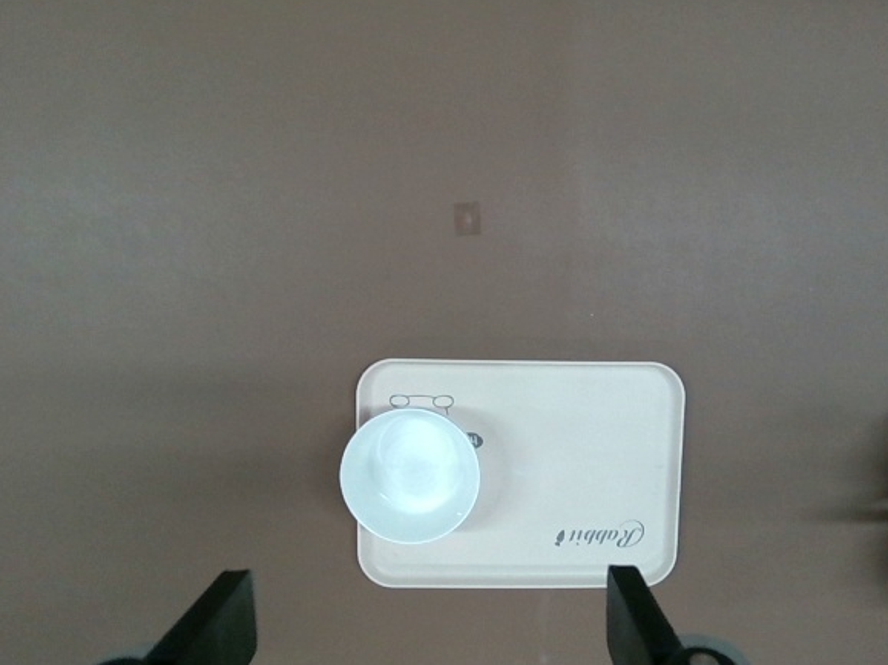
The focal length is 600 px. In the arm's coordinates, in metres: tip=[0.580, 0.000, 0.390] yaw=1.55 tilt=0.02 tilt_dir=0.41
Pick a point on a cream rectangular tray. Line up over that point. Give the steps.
Cream rectangular tray: pixel (580, 451)
Spot straight below the gripper: (456, 375)
Error right in the picture ≈ 0.117 m
Error up in the picture ≈ -0.076 m
Picture right, in the arm's axes = (cos(yaw), sin(yaw)) = (cos(1.55), sin(1.55)) = (0.021, 1.000)
Picture up, in the arm's axes = (-sin(yaw), cos(yaw)) = (-1.000, 0.021)
Move = error right × picture right + error up × picture up = 0.117 × (0.021, 1.000) + (-0.076) × (-1.000, 0.021) = (0.078, 0.115) m
Target = tip + move = (0.580, 0.000) + (0.078, 0.115) = (0.658, 0.115) m
Distance to move = √(0.078² + 0.115²) = 0.139 m
Lined up before the move (within 0.02 m)? 0.139 ≥ 0.02, so no
